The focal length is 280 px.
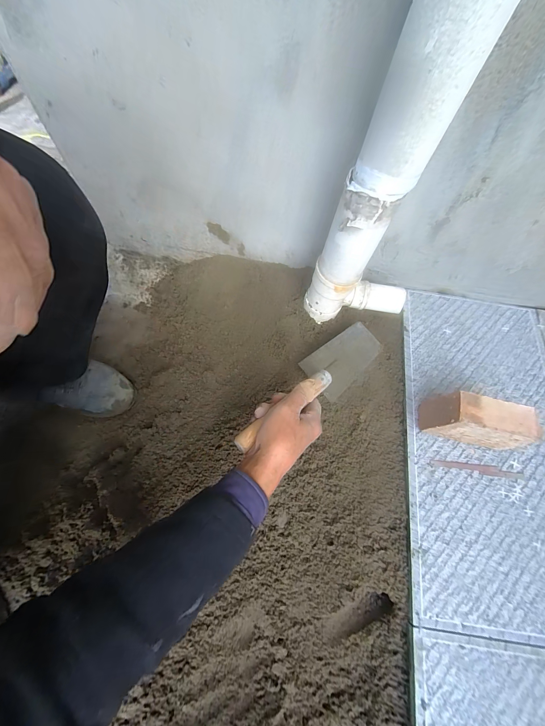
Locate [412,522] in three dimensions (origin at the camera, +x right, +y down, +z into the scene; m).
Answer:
(0.223, 0.255, 0.451)

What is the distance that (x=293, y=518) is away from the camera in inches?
17.55

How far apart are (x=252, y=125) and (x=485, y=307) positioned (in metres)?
0.582

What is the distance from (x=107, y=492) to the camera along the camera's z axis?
45.0 cm

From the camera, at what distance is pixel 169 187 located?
0.492m

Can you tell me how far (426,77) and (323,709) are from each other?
71.5 cm

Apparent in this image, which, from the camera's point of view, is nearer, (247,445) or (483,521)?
(247,445)

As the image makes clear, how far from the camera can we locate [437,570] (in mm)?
425

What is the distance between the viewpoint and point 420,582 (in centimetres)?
41.8

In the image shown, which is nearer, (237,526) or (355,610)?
(237,526)

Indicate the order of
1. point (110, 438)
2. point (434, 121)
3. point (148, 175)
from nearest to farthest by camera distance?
point (434, 121)
point (148, 175)
point (110, 438)

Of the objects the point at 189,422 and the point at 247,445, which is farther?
the point at 189,422

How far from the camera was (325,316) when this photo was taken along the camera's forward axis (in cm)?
57.0

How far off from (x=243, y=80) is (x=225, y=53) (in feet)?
0.095

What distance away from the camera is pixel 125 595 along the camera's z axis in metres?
0.225

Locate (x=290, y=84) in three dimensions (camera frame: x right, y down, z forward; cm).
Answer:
(2.2, -33.8, 34.1)

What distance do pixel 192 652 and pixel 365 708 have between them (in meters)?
0.246

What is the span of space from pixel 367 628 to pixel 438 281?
627 millimetres

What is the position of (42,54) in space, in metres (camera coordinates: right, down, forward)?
(-0.284, -0.382, 0.349)

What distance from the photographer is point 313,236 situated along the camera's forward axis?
538 millimetres

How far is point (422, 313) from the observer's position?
0.603 m

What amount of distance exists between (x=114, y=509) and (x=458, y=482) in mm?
561

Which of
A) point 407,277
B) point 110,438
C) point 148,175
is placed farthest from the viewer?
point 407,277
